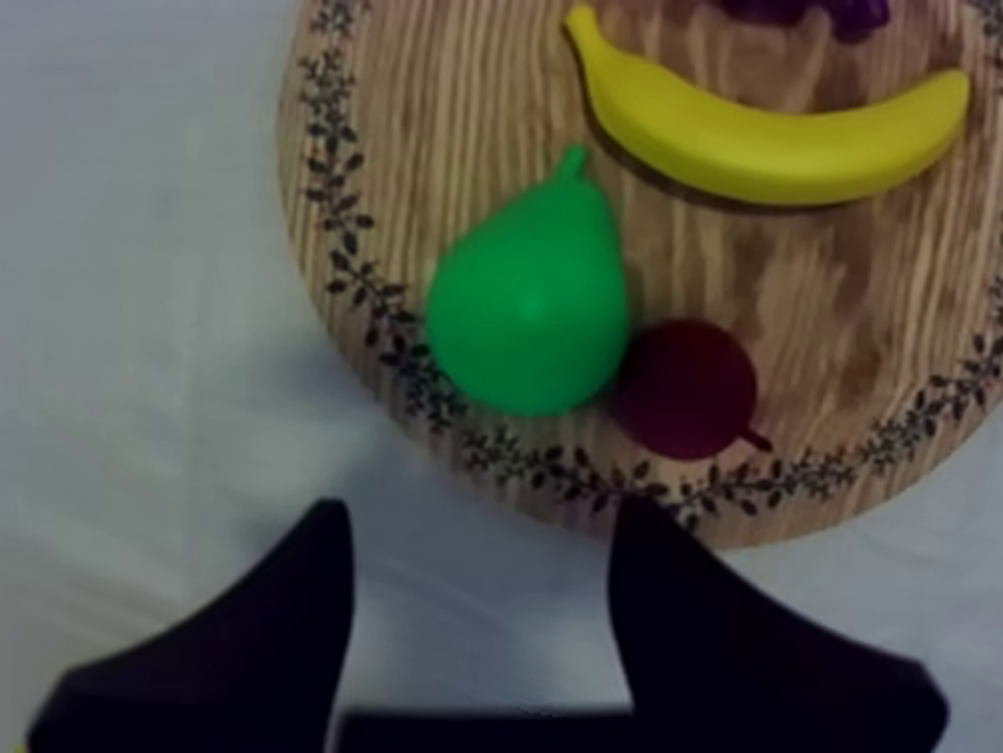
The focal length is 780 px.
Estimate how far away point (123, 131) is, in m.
0.318
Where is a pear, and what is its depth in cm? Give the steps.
Position in the image: (529, 309)
Edge pixels: (449, 379), (619, 242)
Size in pixels = √((619 - 449)² + (379 - 242)²) = 218 px
Physical size ≈ 7.5 cm
Distance from the camera = focal length · physical size / size in pixels = 780 · 7.5 / 218 = 26.8 cm
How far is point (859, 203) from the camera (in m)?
0.274
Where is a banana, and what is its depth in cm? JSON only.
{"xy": [781, 143], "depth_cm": 24.1}
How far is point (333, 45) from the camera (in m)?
0.285
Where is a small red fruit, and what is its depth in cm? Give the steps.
Position in the image: (683, 385)
Edge pixels: (673, 322), (693, 458)
Size in pixels = √((693 - 673)² + (458 - 322)²) = 137 px
Physical size ≈ 4.9 cm
Distance from the camera = focal length · physical size / size in pixels = 780 · 4.9 / 137 = 27.9 cm
